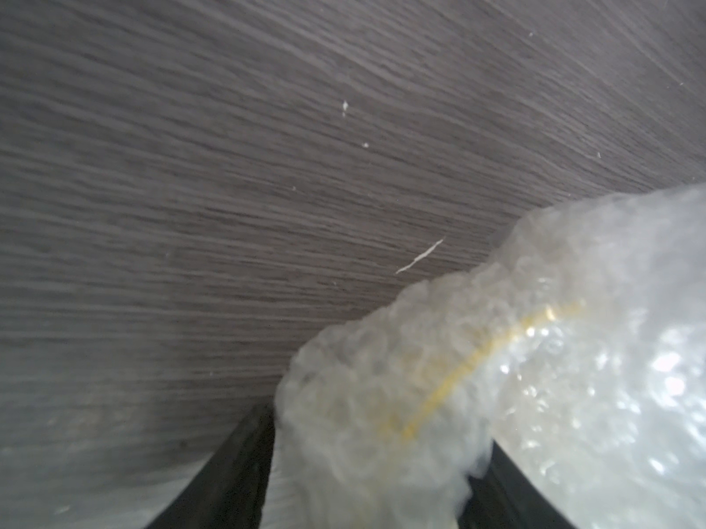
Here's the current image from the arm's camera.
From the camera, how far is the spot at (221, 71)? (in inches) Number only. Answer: 2.9
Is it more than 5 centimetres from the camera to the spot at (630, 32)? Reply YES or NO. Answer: YES
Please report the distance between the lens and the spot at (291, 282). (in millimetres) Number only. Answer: 92
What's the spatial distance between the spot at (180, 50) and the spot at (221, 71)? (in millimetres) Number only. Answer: 9
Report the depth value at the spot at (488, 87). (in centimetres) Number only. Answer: 10.7
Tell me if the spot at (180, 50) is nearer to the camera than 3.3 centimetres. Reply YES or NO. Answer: NO
